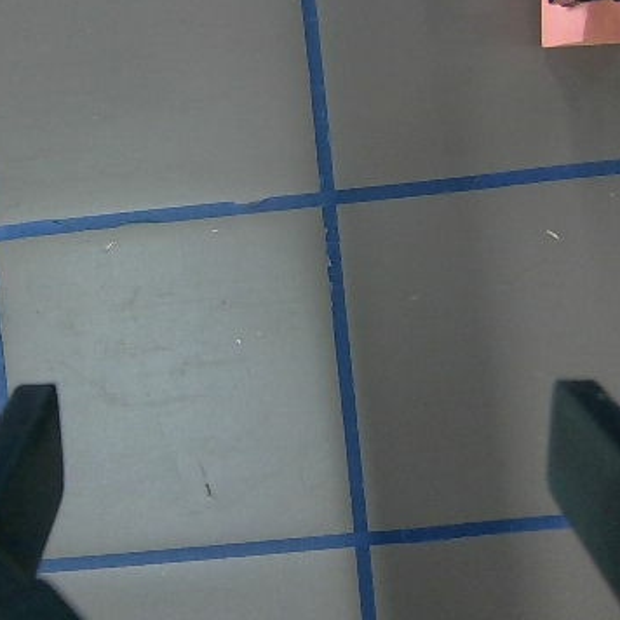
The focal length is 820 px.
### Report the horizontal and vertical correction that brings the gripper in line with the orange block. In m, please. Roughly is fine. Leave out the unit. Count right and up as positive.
(0.19, 0.07)

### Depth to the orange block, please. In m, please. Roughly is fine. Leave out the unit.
0.48

